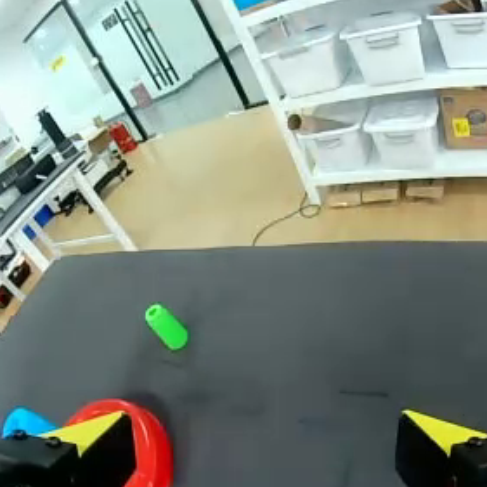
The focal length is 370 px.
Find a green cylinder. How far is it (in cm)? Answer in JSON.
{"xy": [162, 319], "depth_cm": 38.4}
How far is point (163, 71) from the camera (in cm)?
316.9
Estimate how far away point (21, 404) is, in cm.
45.5
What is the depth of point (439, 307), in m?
0.32
